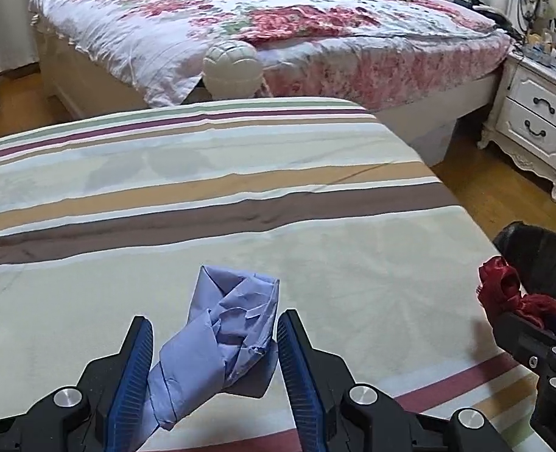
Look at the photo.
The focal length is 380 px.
**Of the two, the striped bedspread at (63, 214) and point (138, 161), which is closest to the camera? Reply in plain English.**
The striped bedspread at (63, 214) is closest.

**Of the two, the double bed at (270, 24) and point (91, 279), which is closest to the camera? Reply in plain English.**
Point (91, 279) is closest.

**Of the two, point (419, 63) and point (388, 192), which is closest to the camera? Reply in plain English.**
Point (388, 192) is closest.

**Of the two, point (370, 103) and point (453, 295), which is closest to the camera? Reply in plain English.**
Point (453, 295) is closest.

**What distance is point (485, 14) from the camera at? Reply in plain English.**
The depth is 56.9 inches.

